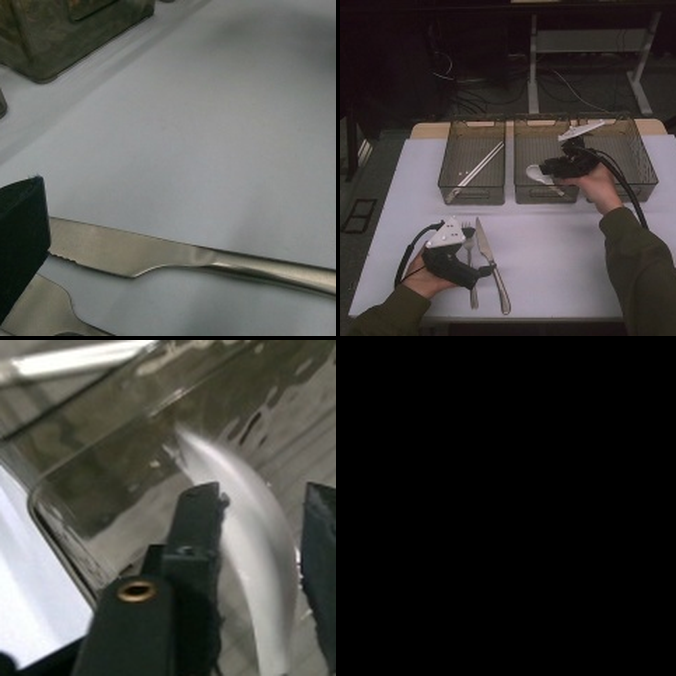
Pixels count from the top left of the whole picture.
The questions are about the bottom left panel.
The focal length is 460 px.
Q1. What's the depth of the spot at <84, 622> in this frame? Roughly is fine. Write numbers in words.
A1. two hundred five millimetres

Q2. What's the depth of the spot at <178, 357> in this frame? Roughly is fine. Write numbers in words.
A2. one hundred seventy-seven millimetres

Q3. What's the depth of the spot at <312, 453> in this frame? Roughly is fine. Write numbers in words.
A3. two hundred twenty-two millimetres

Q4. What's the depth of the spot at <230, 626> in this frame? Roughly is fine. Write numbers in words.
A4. one hundred eighty-eight millimetres

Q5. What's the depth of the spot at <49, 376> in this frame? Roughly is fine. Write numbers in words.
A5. two hundred eighty-nine millimetres

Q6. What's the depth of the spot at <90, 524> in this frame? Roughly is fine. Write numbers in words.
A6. two hundred twenty-three millimetres

